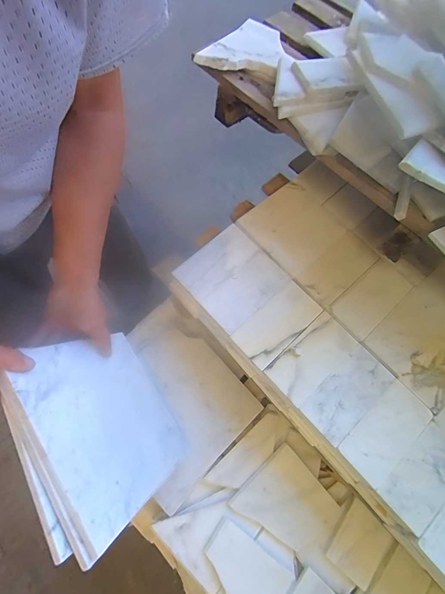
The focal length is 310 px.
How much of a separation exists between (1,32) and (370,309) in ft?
1.818

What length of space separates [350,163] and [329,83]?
0.464ft

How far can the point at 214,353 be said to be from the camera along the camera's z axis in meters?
0.618

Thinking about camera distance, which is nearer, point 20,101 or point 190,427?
point 20,101

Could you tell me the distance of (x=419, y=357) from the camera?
49.9 centimetres

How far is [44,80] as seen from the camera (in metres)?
0.221

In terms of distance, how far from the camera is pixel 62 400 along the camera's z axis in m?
0.384

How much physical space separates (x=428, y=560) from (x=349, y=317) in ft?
1.142

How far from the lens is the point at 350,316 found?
52.0 centimetres

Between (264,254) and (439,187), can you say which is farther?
(264,254)

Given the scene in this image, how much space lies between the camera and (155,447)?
0.474m

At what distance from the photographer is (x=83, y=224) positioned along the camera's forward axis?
396 mm

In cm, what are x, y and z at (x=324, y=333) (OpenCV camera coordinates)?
(16.8, 6.0, 50.3)

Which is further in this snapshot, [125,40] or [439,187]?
[439,187]

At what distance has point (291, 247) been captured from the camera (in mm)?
579

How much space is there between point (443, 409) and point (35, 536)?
4.158ft

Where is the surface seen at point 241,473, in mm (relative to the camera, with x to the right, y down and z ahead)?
(33, 315, 547)

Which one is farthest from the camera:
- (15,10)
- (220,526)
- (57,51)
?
(220,526)

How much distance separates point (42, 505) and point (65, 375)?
0.146 m

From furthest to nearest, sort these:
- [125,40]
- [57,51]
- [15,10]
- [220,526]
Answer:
[220,526], [125,40], [57,51], [15,10]

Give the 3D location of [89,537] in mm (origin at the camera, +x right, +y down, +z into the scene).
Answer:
(-136, 247, 314)

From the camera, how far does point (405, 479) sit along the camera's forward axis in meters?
0.444

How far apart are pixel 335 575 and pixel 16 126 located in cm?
72.9
